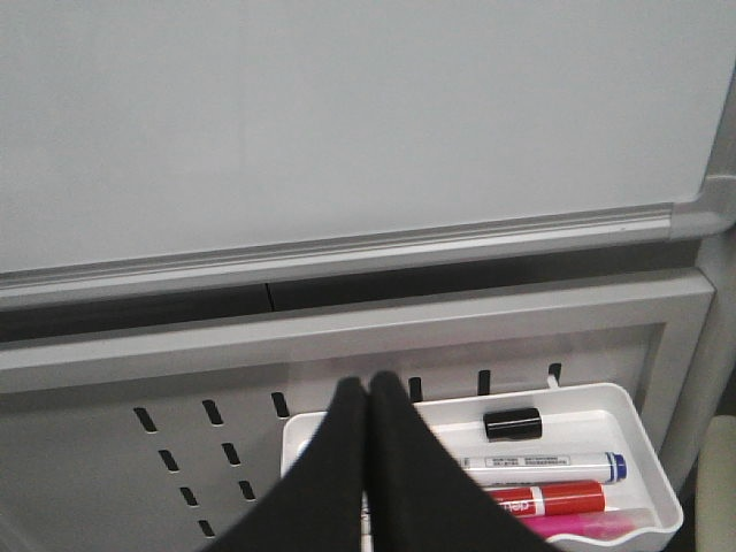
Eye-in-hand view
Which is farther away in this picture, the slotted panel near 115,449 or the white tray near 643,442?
the slotted panel
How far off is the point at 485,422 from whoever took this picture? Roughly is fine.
roughly 13 in
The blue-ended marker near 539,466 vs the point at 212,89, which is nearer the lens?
the point at 212,89
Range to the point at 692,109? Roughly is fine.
roughly 10 in
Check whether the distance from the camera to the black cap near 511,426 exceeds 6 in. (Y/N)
Y
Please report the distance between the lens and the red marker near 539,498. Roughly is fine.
roughly 11 in
